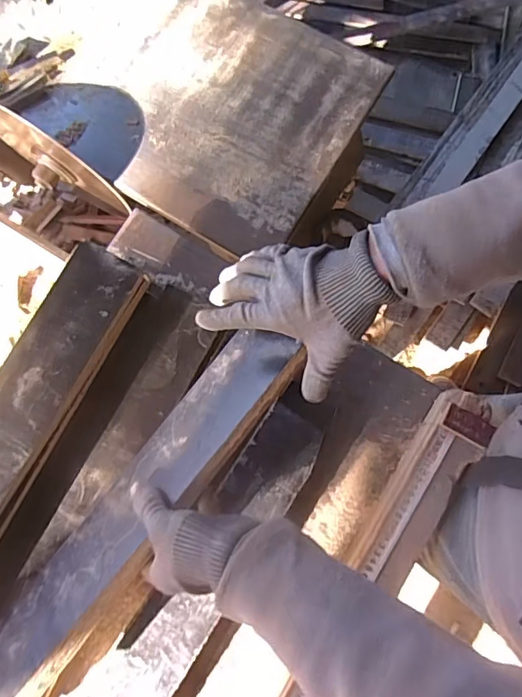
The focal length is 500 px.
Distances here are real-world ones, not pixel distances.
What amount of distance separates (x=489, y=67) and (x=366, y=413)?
138.4 centimetres

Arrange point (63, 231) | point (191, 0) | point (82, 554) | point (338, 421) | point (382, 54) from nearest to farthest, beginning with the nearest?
point (82, 554)
point (338, 421)
point (191, 0)
point (63, 231)
point (382, 54)

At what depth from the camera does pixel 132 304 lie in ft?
1.850

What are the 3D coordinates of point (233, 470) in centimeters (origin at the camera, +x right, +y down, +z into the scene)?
(-3.4, 14.7, 62.3)

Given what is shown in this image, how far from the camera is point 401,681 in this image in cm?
33.7

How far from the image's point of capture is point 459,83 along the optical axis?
146.5 cm

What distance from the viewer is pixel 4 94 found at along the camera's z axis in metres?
0.747

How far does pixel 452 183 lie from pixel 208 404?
118.2cm

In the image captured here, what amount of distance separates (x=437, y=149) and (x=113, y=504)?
4.359 feet

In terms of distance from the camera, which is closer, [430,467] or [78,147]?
[430,467]

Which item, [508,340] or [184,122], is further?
[508,340]

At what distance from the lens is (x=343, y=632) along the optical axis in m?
0.367

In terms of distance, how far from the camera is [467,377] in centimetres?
138.8

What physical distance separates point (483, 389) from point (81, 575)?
1.178m

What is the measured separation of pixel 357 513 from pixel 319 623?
0.303 meters

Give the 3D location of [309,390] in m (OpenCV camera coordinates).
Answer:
(0.044, 0.037, 0.469)

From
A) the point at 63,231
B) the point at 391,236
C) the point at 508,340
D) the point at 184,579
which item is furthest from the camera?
the point at 508,340

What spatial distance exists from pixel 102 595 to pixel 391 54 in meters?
1.630

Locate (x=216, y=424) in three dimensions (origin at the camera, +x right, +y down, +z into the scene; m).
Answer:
(-0.044, 0.074, 0.503)

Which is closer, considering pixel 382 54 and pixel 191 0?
pixel 191 0

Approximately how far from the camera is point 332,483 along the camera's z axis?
67.4cm

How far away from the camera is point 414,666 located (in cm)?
34.2

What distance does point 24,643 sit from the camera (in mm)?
504
